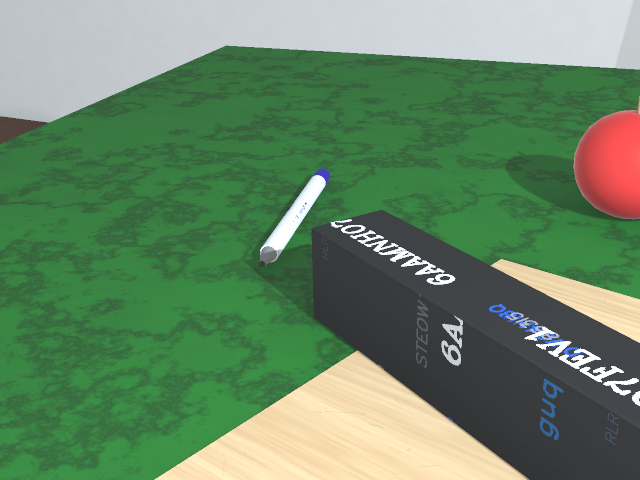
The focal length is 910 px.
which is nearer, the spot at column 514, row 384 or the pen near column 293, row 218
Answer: spot at column 514, row 384
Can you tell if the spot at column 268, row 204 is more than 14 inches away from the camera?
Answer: Yes.
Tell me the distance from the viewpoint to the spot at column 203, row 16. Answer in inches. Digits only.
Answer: 119.6
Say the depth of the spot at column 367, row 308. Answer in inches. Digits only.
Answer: 15.3
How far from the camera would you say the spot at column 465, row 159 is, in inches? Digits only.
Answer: 25.6
